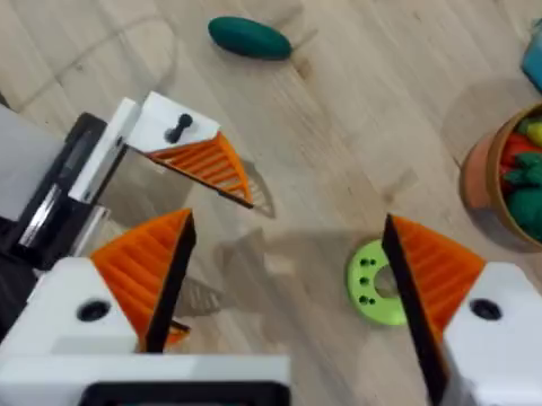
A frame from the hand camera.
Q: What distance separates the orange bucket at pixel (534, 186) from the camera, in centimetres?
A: That's 36.3 cm.
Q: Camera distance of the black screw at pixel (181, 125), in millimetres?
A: Somewhere near 272 mm.
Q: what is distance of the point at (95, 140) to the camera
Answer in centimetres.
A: Looks like 25.5 cm.
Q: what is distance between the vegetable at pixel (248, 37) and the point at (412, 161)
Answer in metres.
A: Estimated: 0.219 m.
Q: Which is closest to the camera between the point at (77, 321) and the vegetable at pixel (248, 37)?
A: That would be the point at (77, 321).
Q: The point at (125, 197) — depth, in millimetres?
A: Around 456 mm.
